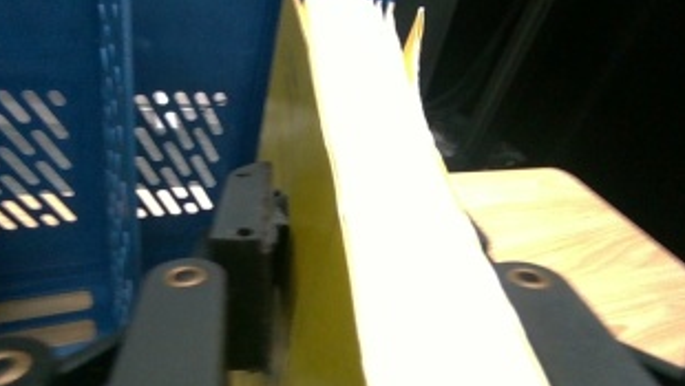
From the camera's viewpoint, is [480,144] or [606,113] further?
[480,144]

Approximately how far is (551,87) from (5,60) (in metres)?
1.55

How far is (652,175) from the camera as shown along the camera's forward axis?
132.1cm

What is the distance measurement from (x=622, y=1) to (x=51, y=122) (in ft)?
4.83

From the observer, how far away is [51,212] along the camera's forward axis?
0.842ft

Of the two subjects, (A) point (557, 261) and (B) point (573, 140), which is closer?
(A) point (557, 261)

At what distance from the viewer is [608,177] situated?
4.670 ft

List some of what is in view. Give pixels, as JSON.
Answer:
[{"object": "yellow book", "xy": [361, 221]}]

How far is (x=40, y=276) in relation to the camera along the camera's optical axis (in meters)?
0.28

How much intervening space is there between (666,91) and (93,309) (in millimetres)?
1417

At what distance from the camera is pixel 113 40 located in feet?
0.50

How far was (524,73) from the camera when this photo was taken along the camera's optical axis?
1526mm

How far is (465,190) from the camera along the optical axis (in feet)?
1.72

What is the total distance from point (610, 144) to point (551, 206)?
1.01m

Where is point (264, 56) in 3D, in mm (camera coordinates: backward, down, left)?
(-253, -72, 42)

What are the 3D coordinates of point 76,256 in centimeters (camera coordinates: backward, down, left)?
(-28.2, 4.0, 16.5)

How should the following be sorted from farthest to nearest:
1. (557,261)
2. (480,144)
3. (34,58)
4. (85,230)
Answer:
(480,144)
(557,261)
(85,230)
(34,58)

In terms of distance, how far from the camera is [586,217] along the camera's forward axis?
0.54 m
